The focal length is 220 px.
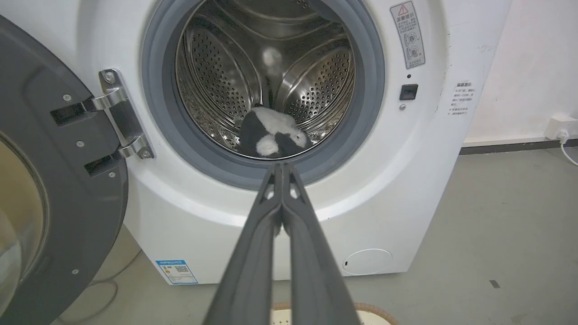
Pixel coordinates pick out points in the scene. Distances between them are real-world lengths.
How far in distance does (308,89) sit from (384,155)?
0.304 m

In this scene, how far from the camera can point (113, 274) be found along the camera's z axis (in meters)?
0.636

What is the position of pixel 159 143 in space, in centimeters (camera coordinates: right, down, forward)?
(-20.5, -2.3, 35.8)

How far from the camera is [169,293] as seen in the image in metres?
0.579

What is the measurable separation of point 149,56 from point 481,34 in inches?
16.49

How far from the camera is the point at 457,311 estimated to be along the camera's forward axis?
482 mm

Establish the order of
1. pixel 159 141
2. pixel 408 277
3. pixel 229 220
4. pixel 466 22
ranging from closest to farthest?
pixel 466 22 < pixel 159 141 < pixel 229 220 < pixel 408 277

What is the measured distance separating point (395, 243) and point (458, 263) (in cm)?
26.8

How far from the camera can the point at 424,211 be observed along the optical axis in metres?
0.421

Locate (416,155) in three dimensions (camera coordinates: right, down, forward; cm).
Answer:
(20.8, -0.3, 34.8)

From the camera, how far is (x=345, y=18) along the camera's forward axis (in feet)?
0.859

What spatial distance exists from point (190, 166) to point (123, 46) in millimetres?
197

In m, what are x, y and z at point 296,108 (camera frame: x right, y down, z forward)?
(0.030, -0.136, 0.613)

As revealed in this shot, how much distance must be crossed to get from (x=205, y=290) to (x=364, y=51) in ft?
2.138

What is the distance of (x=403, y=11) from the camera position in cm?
26.0

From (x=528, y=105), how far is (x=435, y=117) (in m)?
0.971

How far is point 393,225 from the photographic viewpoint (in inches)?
17.34

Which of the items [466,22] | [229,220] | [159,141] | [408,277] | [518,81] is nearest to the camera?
[466,22]

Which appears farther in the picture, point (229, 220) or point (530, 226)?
point (530, 226)

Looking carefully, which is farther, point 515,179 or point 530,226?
point 515,179

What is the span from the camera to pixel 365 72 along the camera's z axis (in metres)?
0.298

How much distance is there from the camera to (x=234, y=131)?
1.701 feet
